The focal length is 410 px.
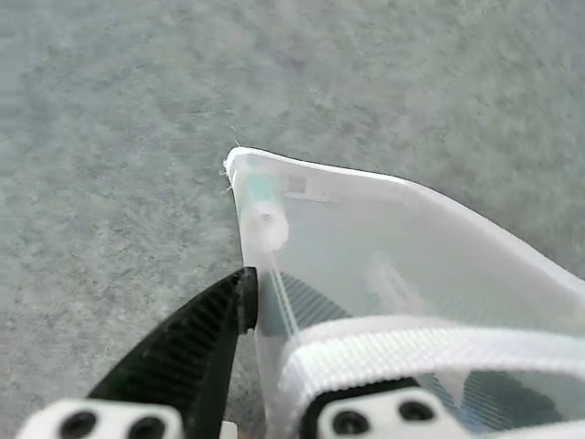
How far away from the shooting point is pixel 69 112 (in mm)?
263

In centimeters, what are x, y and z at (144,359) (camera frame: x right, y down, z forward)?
(-3.0, 3.2, 9.2)

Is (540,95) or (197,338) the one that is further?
(540,95)

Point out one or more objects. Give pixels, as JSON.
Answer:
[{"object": "pouch", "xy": [384, 248]}, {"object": "white strap", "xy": [411, 351]}]

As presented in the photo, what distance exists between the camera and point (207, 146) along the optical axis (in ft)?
0.904

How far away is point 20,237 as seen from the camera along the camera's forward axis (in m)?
0.260

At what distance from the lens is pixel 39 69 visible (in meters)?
0.260

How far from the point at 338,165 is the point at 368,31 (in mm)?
95

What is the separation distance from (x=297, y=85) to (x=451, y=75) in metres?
0.112

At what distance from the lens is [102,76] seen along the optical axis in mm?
266

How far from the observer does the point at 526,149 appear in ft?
1.012

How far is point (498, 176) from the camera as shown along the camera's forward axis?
30.5 centimetres

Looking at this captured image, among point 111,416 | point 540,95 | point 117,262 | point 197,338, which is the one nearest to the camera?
point 111,416

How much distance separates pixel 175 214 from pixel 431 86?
0.656 ft

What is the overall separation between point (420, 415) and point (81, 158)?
253 millimetres

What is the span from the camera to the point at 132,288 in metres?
0.269

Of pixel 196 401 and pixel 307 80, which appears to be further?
pixel 307 80

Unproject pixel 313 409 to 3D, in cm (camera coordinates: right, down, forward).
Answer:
(0.6, 3.7, 8.0)
